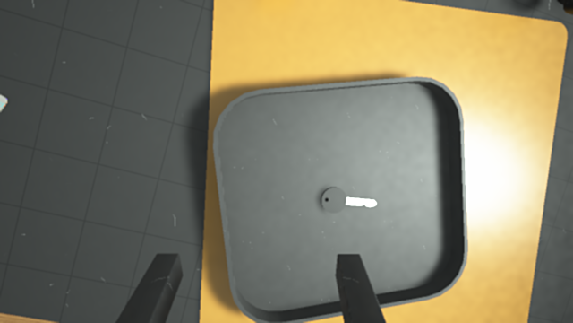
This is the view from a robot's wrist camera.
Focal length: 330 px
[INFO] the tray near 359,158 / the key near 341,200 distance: 48 mm.
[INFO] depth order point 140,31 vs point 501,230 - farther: Point 501,230.
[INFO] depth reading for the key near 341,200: 346 mm.
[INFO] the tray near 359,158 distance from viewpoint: 348 mm.
